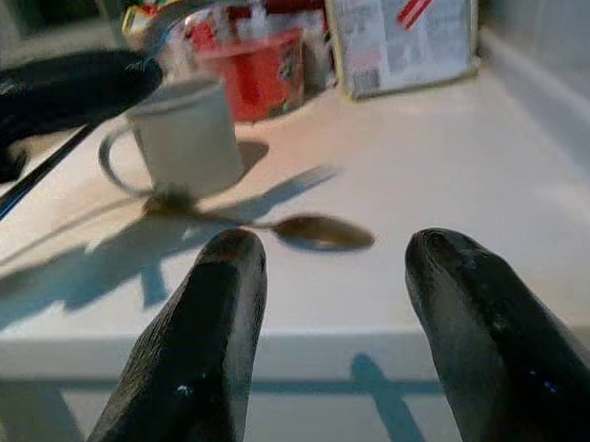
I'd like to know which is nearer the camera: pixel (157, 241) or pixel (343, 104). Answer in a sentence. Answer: Pixel (157, 241) sits closer.
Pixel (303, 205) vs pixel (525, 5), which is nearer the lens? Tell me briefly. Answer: Closer: pixel (303, 205)
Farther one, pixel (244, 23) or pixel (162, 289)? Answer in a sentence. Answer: Pixel (244, 23) is further away.
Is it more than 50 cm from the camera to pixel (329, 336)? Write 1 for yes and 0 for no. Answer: 0
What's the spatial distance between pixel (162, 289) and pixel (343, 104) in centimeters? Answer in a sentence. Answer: My estimate is 30.7 cm.
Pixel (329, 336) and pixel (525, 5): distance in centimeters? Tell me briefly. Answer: Around 34.2 cm, point to point.
